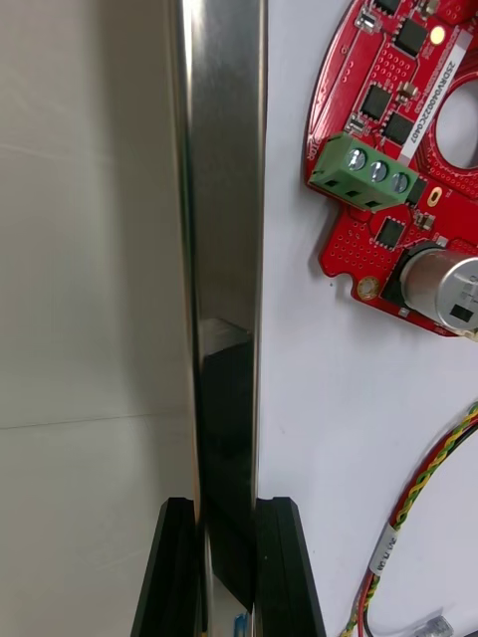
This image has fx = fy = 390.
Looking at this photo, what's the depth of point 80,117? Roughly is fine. 8 cm
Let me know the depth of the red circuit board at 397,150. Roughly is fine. 11 cm
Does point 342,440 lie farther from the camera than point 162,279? yes
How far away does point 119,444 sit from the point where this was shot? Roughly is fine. 12 cm
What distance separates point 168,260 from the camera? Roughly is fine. 10 cm
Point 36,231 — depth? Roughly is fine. 9 cm
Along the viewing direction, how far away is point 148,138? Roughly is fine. 9 cm
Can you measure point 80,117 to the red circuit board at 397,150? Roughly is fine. 8 cm
